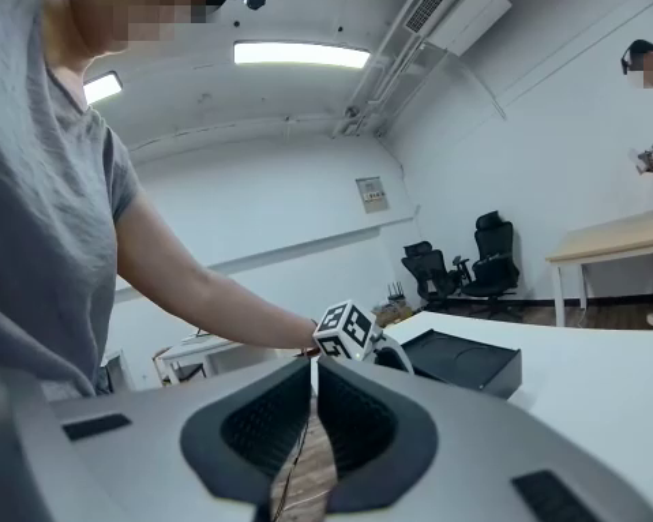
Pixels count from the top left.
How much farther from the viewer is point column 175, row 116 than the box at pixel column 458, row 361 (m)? 1.35
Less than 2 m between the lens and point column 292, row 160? no
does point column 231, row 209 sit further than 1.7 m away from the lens yes
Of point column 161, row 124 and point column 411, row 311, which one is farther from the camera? point column 411, row 311
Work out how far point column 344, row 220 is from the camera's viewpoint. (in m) 2.72
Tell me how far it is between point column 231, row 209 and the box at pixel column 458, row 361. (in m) 2.51
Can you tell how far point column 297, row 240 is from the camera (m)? 2.51
